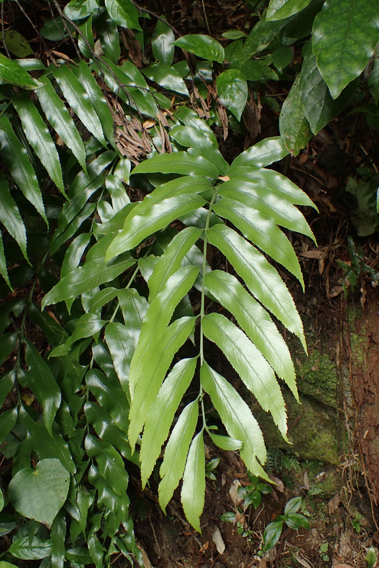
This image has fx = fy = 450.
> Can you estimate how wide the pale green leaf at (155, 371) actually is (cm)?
3.6
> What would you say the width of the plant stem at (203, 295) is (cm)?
0.4
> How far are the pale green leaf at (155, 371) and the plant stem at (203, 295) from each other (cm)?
10.6
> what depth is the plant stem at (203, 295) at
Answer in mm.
521
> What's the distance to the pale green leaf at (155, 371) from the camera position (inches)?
18.5
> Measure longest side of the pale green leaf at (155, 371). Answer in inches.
5.5
